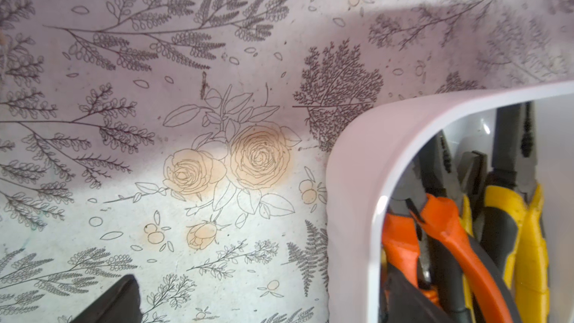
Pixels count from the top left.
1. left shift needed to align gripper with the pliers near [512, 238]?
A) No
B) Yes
A)
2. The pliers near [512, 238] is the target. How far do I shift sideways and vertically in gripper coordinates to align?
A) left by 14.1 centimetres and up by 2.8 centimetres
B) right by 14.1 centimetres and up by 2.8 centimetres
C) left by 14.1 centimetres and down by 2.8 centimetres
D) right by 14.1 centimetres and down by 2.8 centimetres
D)
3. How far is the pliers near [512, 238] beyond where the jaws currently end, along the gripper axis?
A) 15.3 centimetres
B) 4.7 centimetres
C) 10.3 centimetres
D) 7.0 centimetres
B)
